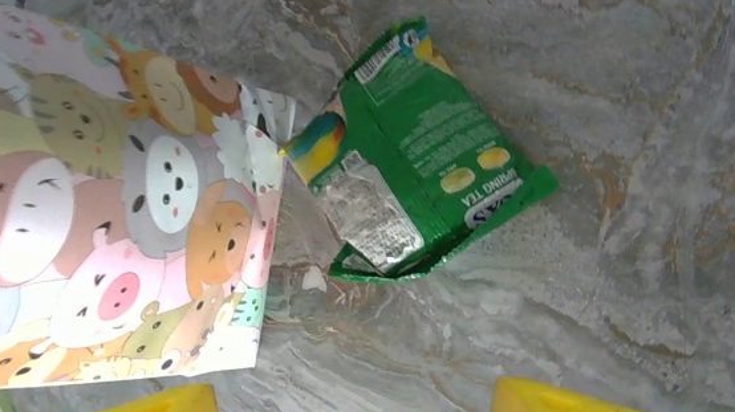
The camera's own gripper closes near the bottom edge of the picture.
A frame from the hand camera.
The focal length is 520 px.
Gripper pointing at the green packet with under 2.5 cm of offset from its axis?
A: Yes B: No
B
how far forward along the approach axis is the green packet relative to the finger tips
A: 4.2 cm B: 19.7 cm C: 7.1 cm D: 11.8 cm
B
